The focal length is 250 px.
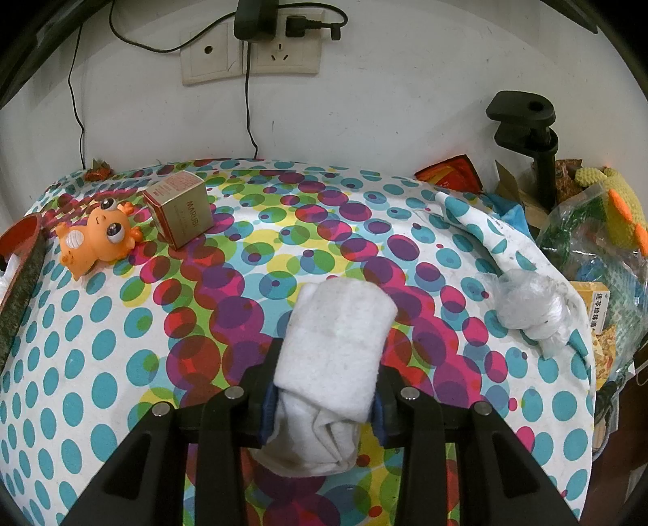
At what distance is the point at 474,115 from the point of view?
0.663 ft

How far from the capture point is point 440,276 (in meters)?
0.173

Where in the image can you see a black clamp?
[526, 129]

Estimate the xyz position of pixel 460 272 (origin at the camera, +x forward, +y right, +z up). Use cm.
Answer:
(17.7, 11.3, 0.6)

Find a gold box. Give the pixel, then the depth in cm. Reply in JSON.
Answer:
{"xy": [180, 213], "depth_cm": 16.1}

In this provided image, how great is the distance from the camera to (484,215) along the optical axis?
17.8 cm

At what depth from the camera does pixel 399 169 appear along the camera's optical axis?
0.278 metres

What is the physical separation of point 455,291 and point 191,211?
20.8 cm

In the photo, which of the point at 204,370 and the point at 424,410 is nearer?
the point at 424,410

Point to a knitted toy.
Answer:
[615, 211]

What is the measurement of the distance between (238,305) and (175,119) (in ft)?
0.946

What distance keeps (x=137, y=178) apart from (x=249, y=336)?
0.318 metres

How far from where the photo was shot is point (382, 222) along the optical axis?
0.692 ft

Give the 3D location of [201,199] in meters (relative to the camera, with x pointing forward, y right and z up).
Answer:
(0.171, -0.092, 0.062)

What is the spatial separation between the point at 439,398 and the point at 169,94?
415 millimetres

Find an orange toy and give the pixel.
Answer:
(96, 239)

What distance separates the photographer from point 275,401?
3.20 inches

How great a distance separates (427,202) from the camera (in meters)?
0.244

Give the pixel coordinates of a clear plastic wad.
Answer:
(531, 311)

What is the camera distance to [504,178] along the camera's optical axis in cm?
23.5

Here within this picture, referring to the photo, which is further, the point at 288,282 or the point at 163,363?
the point at 288,282

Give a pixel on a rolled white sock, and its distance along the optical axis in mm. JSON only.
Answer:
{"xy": [332, 347], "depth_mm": 81}

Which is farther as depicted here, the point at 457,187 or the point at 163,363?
the point at 457,187
